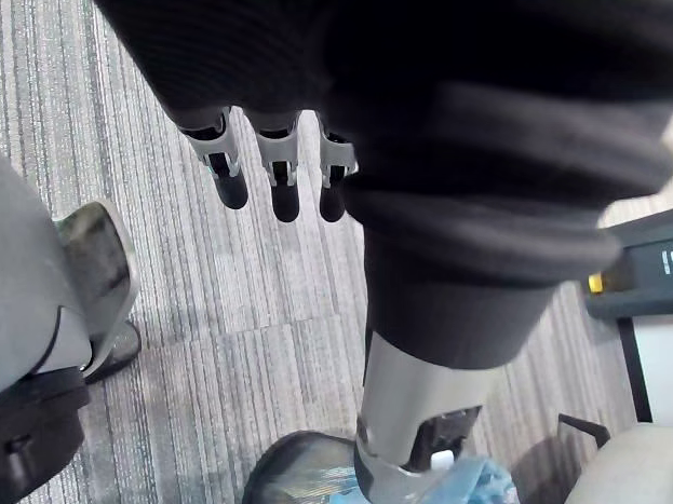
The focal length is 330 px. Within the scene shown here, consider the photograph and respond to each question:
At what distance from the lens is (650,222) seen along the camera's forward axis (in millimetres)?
945

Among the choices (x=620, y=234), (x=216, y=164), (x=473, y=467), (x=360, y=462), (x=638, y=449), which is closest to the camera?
(x=360, y=462)

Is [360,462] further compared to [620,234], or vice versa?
[620,234]

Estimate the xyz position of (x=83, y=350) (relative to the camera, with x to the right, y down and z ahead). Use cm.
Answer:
(-8.8, 3.4, 11.5)

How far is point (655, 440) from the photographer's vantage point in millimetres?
590

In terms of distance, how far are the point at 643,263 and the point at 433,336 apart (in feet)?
4.19

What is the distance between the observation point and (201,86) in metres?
0.07

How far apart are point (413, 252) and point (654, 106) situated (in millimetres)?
38

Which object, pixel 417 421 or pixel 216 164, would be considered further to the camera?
pixel 216 164

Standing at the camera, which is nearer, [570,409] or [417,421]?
[417,421]

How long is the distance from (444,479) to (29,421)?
0.28 metres

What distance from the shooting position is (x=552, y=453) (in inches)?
30.62

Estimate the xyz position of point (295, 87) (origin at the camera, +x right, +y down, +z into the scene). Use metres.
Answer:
(-0.008, -0.031, 0.064)

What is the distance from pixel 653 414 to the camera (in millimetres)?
1134

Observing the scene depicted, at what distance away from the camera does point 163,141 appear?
444 millimetres

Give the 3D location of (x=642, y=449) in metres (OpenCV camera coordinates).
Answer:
(0.571, 0.369, 0.570)

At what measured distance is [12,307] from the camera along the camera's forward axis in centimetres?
9.0

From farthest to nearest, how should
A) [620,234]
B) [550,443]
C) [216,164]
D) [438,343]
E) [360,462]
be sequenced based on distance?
[620,234] → [550,443] → [216,164] → [360,462] → [438,343]

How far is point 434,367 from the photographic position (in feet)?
0.22

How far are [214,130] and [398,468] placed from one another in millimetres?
116

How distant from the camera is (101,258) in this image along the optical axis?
124 millimetres

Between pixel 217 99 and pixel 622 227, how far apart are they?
1320 millimetres

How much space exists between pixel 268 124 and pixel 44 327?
0.295 feet
